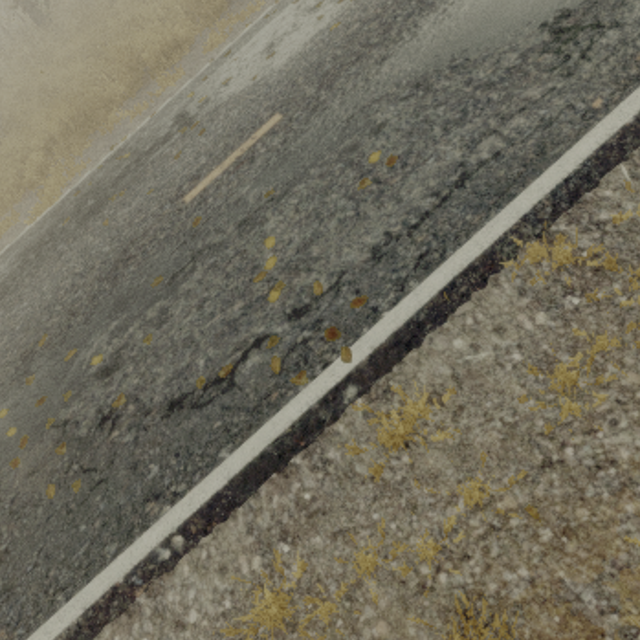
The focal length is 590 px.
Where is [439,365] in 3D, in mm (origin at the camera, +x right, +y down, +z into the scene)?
(817, 331, 4048)

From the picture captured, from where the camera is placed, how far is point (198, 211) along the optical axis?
6.66 m

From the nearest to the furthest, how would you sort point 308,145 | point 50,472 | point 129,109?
point 50,472 → point 308,145 → point 129,109

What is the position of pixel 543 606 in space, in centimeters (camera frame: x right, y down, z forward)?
(112, 144, 285)

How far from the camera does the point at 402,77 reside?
6.18 m

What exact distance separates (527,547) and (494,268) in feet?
6.53

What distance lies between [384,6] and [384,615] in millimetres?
6896

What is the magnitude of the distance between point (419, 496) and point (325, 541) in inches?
26.6

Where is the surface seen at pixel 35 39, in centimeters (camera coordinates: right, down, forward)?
(-935, -911, 1982)

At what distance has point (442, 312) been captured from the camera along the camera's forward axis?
167 inches

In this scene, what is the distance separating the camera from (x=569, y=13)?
17.9 feet

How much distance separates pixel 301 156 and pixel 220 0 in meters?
7.14

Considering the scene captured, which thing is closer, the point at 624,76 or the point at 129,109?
the point at 624,76

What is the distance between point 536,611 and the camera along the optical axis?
112 inches

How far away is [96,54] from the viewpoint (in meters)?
14.1

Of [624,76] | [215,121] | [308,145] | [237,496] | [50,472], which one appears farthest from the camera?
[215,121]

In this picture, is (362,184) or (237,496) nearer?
(237,496)

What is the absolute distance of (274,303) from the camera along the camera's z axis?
5.06 meters

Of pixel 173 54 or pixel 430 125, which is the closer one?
pixel 430 125

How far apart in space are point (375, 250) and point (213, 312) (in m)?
1.61

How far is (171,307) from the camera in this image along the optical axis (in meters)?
5.78

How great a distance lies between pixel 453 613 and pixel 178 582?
1.98 meters

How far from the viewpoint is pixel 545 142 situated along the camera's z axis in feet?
15.3
